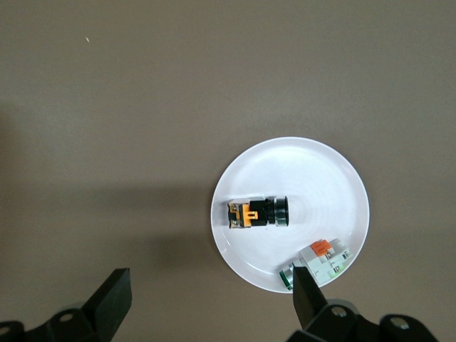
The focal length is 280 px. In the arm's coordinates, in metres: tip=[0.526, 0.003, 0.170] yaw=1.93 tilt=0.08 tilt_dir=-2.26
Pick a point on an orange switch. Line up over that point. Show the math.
Orange switch: pixel (256, 213)
Where the gripper would land: (225, 215)
Error right in the picture ≈ 0.035 m
Error up in the picture ≈ 0.009 m
Picture right, in the arm's axes = (cos(yaw), sin(yaw)) = (cos(1.93), sin(1.93)) = (-0.352, 0.936)
Picture up, in the arm's axes = (-sin(yaw), cos(yaw)) = (-0.936, -0.352)
Move = error right · picture right + error up · picture up = 0.035 · (-0.352, 0.936) + 0.009 · (-0.936, -0.352) = (-0.021, 0.030) m
Target = tip + move = (0.526, 0.003) + (-0.021, 0.030) = (0.505, 0.033) m
Length of the move = √((-0.021)² + 0.030²) = 0.037 m
Lined up to begin with (within 0.02 m)? 0.037 ≥ 0.02, so no
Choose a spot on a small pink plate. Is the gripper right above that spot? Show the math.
Small pink plate: pixel (306, 171)
Where the gripper would land: (225, 215)
Error right in the picture ≈ 0.098 m
Error up in the picture ≈ 0.053 m
Picture right, in the arm's axes = (cos(yaw), sin(yaw)) = (cos(1.93), sin(1.93)) = (-0.352, 0.936)
Picture up, in the arm's axes = (-sin(yaw), cos(yaw)) = (-0.936, -0.352)
Move = error right · picture right + error up · picture up = 0.098 · (-0.352, 0.936) + 0.053 · (-0.936, -0.352) = (-0.084, 0.073) m
Target = tip + move = (0.526, 0.003) + (-0.084, 0.073) = (0.442, 0.076) m
Length of the move = √((-0.084)² + 0.073²) = 0.111 m
Lined up (within 0.02 m)? 0.111 ≥ 0.02, so no
